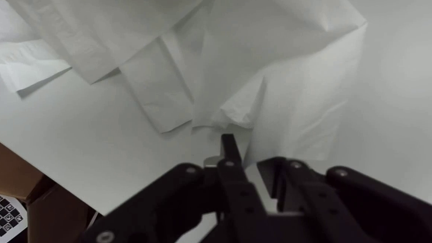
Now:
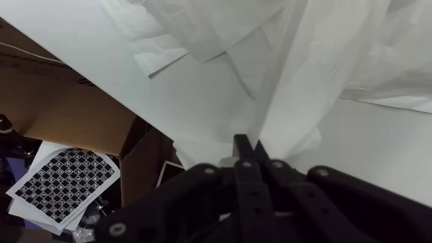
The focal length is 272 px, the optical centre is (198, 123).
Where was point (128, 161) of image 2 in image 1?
[38, 206]
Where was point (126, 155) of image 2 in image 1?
[37, 199]
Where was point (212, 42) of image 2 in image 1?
[99, 54]
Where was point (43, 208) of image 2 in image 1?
out of view
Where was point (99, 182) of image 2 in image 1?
[0, 232]
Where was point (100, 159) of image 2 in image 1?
[6, 203]
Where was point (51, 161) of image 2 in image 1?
out of view
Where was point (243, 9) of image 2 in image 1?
[135, 13]
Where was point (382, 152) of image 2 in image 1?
hidden
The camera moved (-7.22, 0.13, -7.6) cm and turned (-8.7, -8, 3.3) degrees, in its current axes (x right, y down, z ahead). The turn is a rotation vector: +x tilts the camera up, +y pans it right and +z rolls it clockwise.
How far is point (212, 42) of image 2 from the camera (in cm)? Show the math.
Same point in image 1: (99, 54)
Lens distortion: small
Without the rotation = (99, 54) rotated by (8.7, 8, -3.3) degrees = (132, 17)
Shift in x = 132 - 212 = -80 px
Pixels from centre = 132 - 198 = -66 px
Depth = (focal length * move right - pixels from centre * move ahead) / shift = (272 * (-7.22) - (-66) * (-7.6)) / (-80) = (-1963.84 - 501.6) / (-80) = -2465.44 / (-80) = 30.8 cm
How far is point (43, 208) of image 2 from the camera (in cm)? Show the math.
Same point in image 1: out of view, so can't triangulate
Depth by eye ~ 87.3 cm
